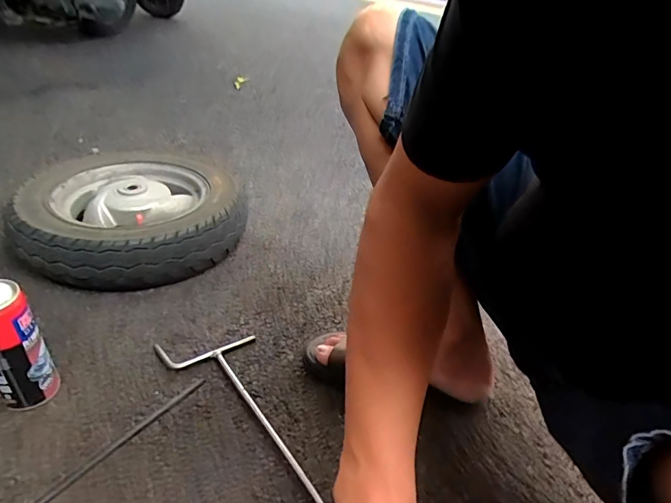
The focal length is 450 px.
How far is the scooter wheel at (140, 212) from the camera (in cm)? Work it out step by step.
Edges: (5, 227), (248, 211)
True size ~ 47.0 cm
Size in pixels = sqrt((248 - 5)**2 + (227 - 211)**2) = 244 px
Depth = focal length * true size / size in pixels = 450 * 47.0 / 244 = 86.7 cm
